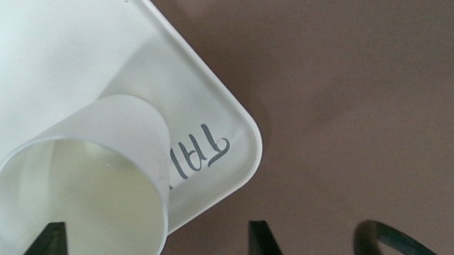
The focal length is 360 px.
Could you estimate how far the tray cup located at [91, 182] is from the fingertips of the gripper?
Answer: 2.6 inches from the fingertips.
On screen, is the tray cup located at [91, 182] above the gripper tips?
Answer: Yes.
